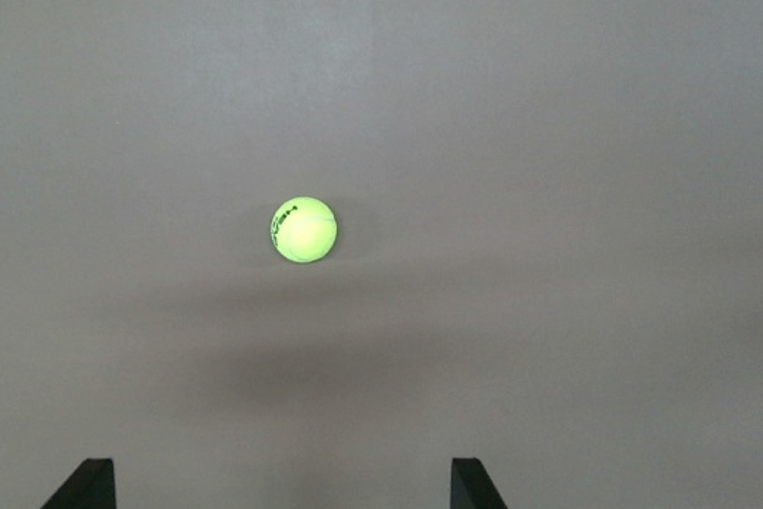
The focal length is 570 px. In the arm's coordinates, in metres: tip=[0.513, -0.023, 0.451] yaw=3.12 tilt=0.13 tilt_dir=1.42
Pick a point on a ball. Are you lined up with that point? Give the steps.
Ball: pixel (305, 222)
Going straight down, the gripper lands at: (316, 226)
Gap right in the image ~ -0.011 m
Gap up in the image ~ 0.004 m
Image right, in the arm's axes = (cos(yaw), sin(yaw)) = (cos(3.12), sin(3.12)) = (-1.000, 0.022)
Image up, in the arm's axes = (-sin(yaw), cos(yaw)) = (-0.022, -1.000)
Move = gap right * image right + gap up * image up = -0.011 * (-1.000, 0.022) + 0.004 * (-0.022, -1.000) = (0.011, -0.004) m
Goal = tip + move = (0.513, -0.023) + (0.011, -0.004) = (0.524, -0.027) m
Distance to move = sqrt(0.011**2 + (-0.004)**2) = 0.012 m
Lined up (within 0.02 m)? 0.012 < 0.02, so yes
